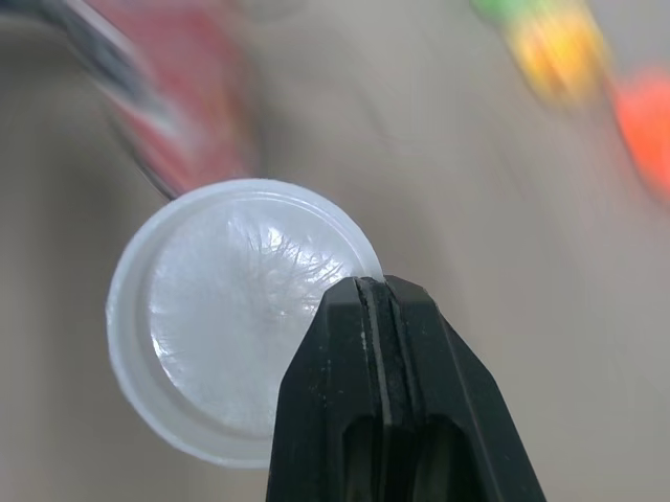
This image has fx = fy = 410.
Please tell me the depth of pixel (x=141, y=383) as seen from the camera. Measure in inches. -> 4.1
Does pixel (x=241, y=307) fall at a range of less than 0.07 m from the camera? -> No.
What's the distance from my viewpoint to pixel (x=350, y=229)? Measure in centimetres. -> 10.8
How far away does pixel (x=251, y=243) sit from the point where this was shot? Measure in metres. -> 0.111
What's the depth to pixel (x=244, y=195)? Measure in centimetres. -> 10.9
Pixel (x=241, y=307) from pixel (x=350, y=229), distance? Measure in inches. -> 1.4
